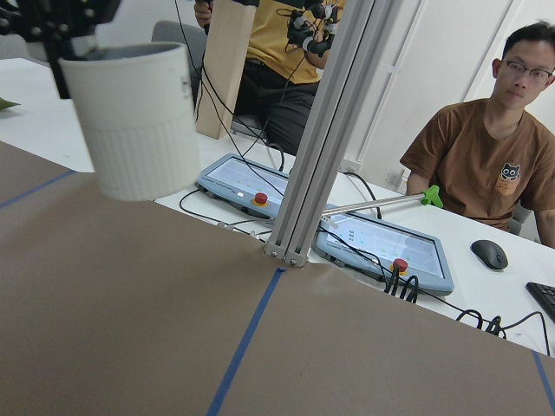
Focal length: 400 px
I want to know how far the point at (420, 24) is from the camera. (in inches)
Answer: about 84.8in
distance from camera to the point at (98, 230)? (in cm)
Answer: about 57.8cm
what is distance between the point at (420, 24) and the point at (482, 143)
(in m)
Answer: about 1.013m
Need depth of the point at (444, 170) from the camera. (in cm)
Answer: about 153.8cm
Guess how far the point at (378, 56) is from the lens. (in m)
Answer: about 0.470m
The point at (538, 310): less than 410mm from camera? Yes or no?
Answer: no
